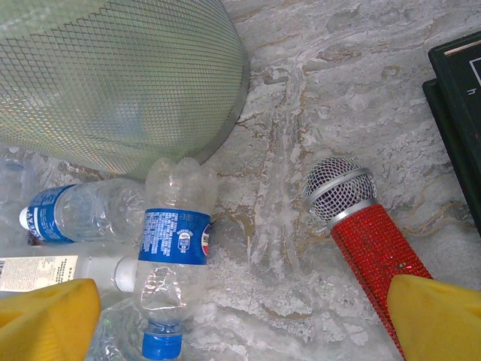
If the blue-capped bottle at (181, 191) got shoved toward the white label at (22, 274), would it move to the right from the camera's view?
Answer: no
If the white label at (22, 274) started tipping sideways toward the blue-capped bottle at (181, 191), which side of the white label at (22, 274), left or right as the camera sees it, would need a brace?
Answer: right
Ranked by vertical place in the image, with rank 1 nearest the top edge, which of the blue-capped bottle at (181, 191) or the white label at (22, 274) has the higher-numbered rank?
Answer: the white label
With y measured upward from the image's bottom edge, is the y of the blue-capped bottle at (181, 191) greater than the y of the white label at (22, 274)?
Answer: yes
